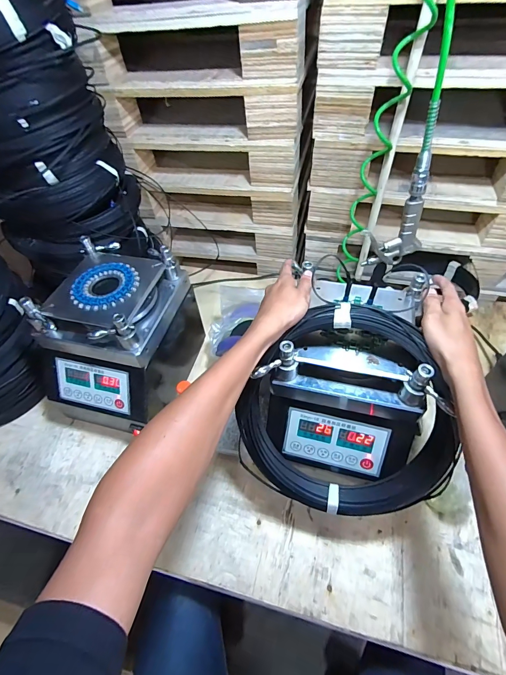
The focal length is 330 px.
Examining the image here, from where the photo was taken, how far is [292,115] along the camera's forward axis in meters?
0.760

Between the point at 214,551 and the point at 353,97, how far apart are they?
932 millimetres

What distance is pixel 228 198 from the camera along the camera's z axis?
1.059 m

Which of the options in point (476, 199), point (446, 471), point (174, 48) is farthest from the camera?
point (174, 48)

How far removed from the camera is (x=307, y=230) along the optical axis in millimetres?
960

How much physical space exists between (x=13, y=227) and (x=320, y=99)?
0.767 metres

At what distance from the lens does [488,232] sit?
2.759ft

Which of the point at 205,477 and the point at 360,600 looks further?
the point at 205,477

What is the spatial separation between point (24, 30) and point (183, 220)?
565 millimetres

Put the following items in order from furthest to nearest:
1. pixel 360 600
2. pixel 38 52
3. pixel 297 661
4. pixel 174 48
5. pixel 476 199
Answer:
pixel 174 48 > pixel 297 661 > pixel 476 199 > pixel 38 52 > pixel 360 600

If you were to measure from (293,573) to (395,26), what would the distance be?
99.9cm

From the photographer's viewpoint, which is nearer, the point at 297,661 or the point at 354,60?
the point at 354,60

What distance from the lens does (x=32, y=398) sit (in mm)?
744

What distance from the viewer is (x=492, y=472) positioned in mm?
300

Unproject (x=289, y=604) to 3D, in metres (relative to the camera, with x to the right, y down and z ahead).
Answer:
(0.056, 0.414, 0.509)

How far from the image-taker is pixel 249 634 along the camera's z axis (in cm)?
108.1

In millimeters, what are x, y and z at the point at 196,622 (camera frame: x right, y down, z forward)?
(-96, 487, 562)

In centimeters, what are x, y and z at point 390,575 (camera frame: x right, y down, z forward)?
(22.0, 37.9, 52.4)

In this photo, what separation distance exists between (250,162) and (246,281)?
312 mm

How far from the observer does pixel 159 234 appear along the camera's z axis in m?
1.102

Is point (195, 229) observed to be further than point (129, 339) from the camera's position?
Yes

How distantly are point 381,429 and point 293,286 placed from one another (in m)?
0.251

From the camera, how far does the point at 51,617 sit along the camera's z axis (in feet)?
0.664
